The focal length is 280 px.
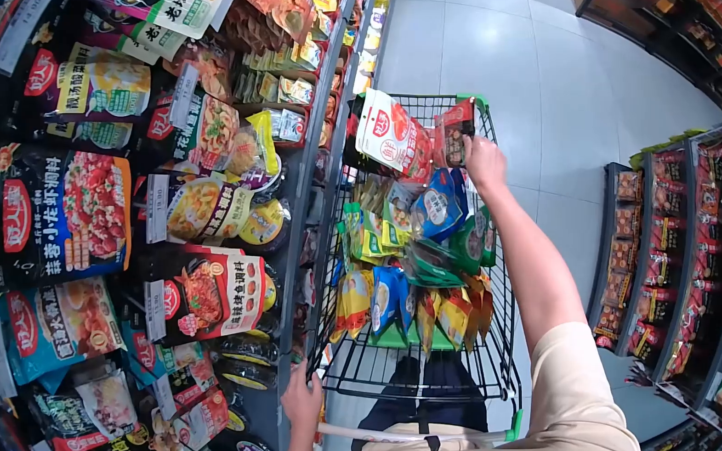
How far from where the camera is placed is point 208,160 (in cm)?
58.1

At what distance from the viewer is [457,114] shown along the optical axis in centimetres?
56.1

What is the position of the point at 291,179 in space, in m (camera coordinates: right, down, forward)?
(-0.212, -0.137, 0.830)

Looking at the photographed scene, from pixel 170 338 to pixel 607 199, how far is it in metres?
1.919

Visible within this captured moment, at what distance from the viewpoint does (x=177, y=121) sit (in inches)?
13.53

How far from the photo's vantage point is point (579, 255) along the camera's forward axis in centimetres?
123.5

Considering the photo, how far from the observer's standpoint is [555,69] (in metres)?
1.293

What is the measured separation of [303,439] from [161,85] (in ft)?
2.587

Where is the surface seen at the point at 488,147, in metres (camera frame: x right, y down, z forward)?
(0.237, -0.146, 0.475)

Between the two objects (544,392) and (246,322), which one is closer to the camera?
(544,392)

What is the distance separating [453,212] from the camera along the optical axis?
70.5 centimetres

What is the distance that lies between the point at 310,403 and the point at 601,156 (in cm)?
193.6

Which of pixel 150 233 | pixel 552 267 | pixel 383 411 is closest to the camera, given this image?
pixel 552 267

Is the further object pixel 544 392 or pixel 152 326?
pixel 152 326

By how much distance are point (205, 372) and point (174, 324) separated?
1.201ft

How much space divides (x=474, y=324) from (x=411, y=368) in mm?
653

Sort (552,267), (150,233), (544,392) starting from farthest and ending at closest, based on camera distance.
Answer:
(150,233) → (552,267) → (544,392)

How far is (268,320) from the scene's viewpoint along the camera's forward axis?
2.591 ft

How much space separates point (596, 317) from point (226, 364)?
1.764m

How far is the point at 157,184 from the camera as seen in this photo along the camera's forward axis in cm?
32.9

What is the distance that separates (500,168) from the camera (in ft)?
1.546

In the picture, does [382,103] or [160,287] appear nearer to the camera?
[160,287]

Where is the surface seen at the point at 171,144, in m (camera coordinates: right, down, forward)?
(-0.403, -0.168, 0.482)
